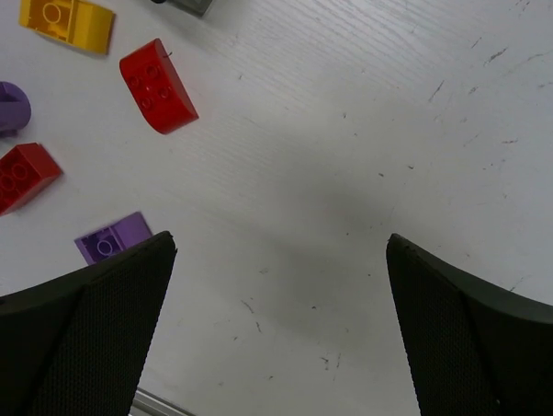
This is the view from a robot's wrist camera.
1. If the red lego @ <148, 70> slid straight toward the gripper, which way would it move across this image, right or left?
Right.
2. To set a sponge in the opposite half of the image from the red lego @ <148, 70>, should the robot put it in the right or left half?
Right.
